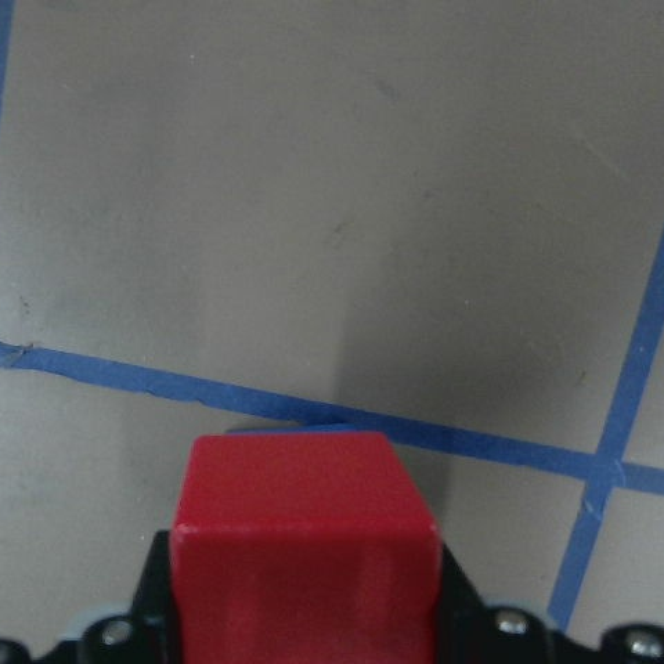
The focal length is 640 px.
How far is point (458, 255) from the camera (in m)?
0.221
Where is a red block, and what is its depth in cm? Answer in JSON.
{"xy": [306, 545], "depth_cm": 11.8}
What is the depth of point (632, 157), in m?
0.214
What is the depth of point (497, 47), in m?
0.209
